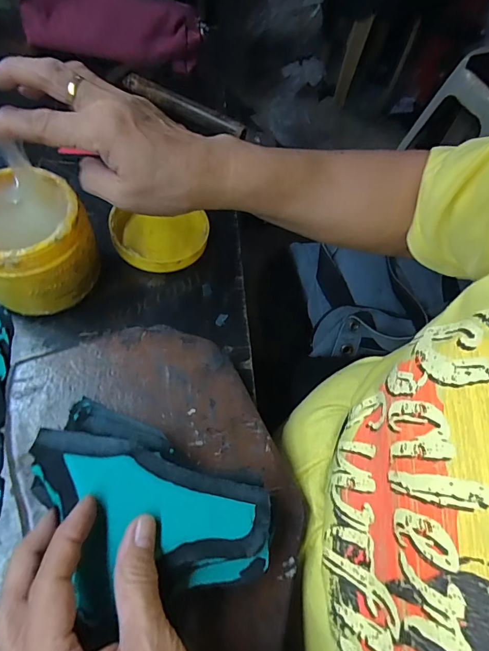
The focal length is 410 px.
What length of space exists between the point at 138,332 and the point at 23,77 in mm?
190

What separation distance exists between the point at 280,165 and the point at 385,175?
90mm

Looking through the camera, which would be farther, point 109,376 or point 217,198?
point 109,376

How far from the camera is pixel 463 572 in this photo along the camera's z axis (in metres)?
0.173

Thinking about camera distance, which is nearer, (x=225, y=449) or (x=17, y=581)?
(x=17, y=581)

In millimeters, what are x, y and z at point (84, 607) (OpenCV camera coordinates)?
(-84, 148, 215)

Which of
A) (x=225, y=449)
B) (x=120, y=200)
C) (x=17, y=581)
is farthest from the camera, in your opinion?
(x=225, y=449)

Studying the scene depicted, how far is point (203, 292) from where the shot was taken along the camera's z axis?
0.381m

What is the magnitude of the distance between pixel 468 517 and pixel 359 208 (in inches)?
8.67

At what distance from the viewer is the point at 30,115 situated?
247 millimetres

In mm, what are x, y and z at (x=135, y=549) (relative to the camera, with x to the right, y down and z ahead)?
(-56, 114, 209)

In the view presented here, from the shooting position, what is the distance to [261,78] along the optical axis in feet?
5.787

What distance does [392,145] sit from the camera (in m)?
1.525

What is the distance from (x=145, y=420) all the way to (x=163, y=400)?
0.065 feet

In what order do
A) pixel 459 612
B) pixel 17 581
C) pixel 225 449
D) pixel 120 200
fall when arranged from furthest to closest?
1. pixel 225 449
2. pixel 120 200
3. pixel 17 581
4. pixel 459 612

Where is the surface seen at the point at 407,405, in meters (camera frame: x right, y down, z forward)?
(0.089, 0.043, 0.224)

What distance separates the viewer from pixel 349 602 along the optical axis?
0.755 ft

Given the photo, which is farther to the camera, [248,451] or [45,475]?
[248,451]

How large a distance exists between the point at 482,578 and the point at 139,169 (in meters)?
0.272

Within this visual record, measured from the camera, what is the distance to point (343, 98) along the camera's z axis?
68.19 inches

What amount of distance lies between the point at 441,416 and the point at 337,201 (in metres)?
0.176

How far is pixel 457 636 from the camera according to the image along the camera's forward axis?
0.545 ft

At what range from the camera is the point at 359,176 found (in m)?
0.316
